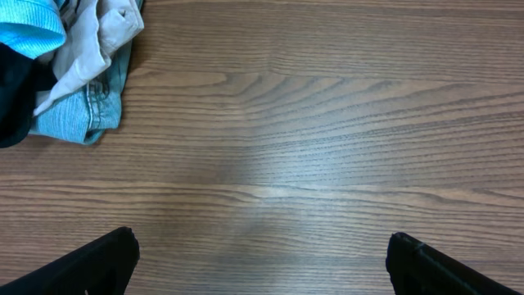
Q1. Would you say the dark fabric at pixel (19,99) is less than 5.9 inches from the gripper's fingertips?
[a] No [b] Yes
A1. a

